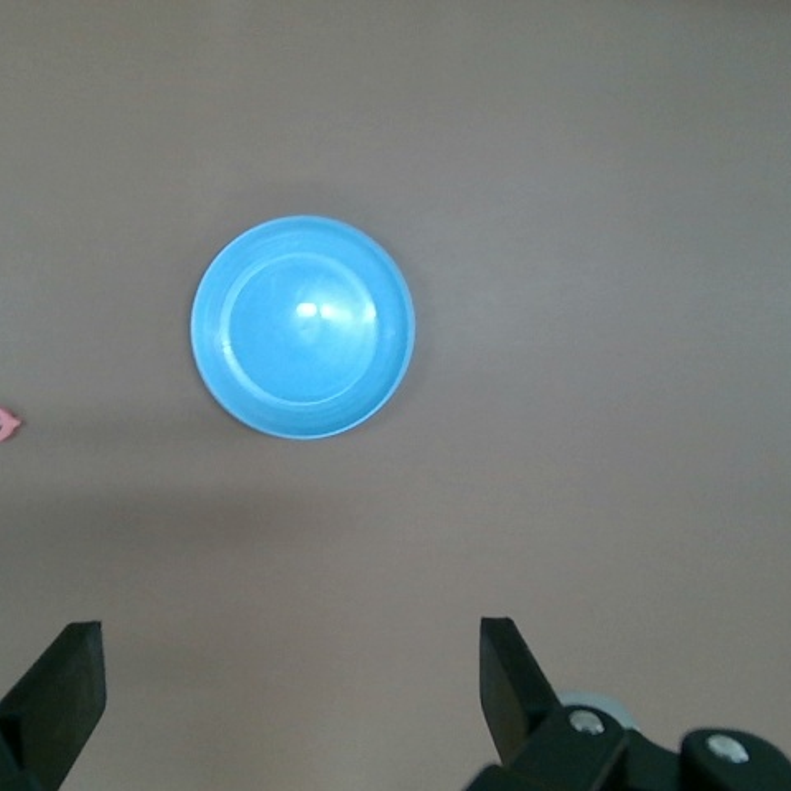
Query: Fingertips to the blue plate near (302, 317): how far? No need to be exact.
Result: About 17 inches
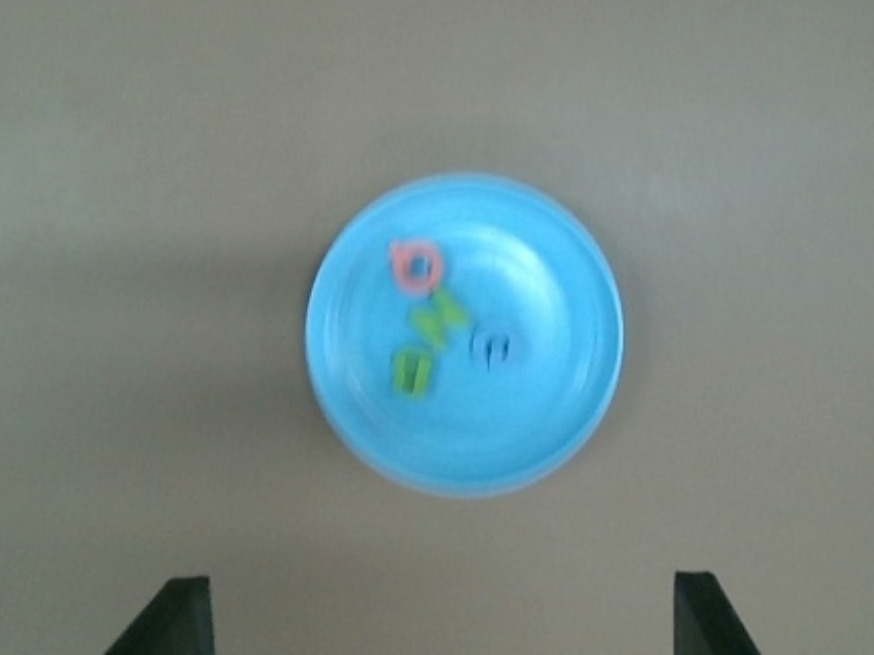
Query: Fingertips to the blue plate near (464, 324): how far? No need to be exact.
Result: About 14 inches
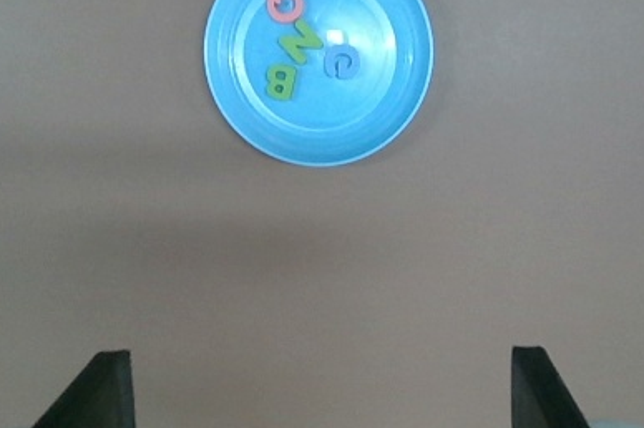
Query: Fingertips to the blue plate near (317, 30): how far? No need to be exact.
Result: About 17 inches
